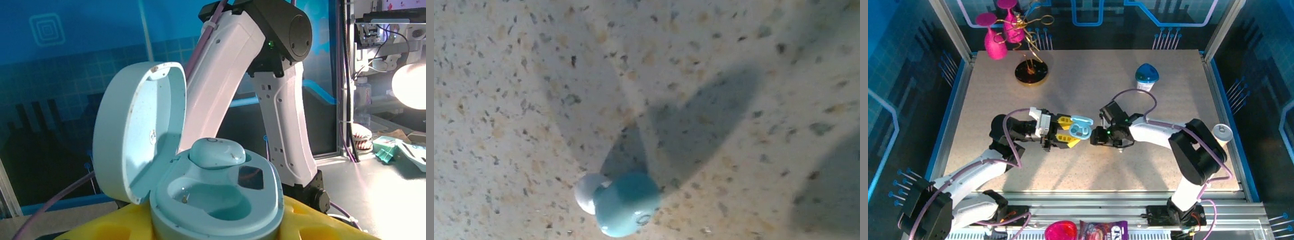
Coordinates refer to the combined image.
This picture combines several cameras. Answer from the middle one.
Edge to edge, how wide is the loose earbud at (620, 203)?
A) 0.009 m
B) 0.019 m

B

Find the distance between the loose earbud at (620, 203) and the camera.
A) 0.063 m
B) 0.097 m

B

